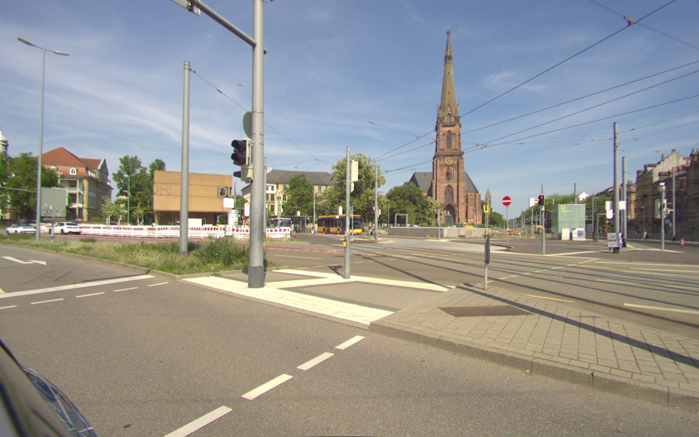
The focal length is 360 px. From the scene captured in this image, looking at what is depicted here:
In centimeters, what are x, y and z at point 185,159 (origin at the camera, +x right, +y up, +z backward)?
(-576, 205, -1318)

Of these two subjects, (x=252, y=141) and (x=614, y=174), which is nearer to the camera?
(x=252, y=141)

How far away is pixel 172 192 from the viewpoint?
44.6 metres

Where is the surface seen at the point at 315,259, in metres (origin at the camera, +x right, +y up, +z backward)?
(-1.21, -1.77, -15.55)

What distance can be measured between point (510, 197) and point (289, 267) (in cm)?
1527

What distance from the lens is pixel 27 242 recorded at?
20756 mm

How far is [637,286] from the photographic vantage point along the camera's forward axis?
881 cm

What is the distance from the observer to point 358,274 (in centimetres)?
1105

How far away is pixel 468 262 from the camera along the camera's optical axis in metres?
14.5

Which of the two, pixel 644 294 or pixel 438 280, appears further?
pixel 438 280

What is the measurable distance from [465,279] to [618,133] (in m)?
18.9

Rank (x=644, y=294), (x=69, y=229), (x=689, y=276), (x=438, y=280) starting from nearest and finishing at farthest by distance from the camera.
(x=644, y=294) → (x=438, y=280) → (x=689, y=276) → (x=69, y=229)

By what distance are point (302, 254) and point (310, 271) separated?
6469 mm

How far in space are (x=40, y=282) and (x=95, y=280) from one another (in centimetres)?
116

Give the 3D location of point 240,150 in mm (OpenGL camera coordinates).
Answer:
(-2193, 1365, -7697)

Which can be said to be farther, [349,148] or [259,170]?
[349,148]

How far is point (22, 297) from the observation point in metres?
7.02

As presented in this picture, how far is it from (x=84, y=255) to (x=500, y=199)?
2116cm

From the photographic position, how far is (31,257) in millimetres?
14744

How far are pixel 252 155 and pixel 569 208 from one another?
45.1 meters

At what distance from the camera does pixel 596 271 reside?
1175cm

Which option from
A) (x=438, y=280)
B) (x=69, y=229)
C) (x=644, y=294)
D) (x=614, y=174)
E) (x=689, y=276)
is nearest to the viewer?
(x=644, y=294)

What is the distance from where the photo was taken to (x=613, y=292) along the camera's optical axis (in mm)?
7892
